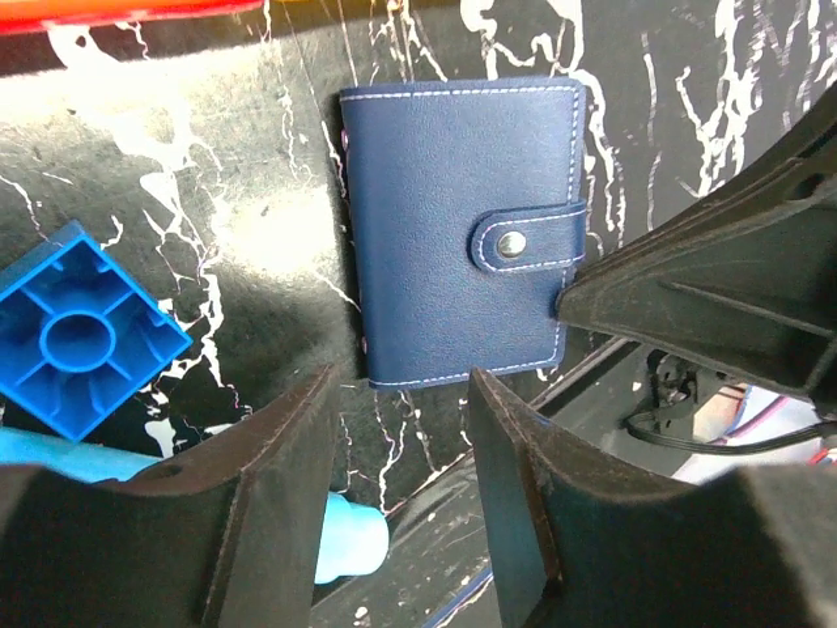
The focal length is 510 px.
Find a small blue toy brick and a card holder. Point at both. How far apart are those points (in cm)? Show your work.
Small blue toy brick: at (85, 339), depth ≈ 10.9 cm
Card holder: at (468, 221), depth ≈ 17.0 cm
Difference across the image ≈ 9.7 cm
Depth difference = 17.0 - 10.9 = 6.1 cm
Distance = √(difference across the image² + depth difference²) = √(9.7² + 6.1²) = 11.5 cm
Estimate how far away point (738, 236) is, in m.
0.152
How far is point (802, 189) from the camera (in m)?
0.138
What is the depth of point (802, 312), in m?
0.153
